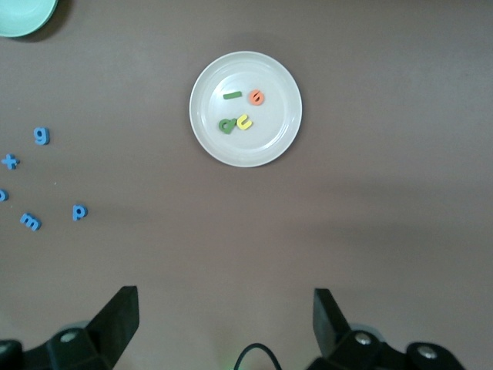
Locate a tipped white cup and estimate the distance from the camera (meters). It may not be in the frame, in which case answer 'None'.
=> None
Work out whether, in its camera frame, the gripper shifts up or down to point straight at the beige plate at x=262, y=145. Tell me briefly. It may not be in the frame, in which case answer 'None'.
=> Should be up.
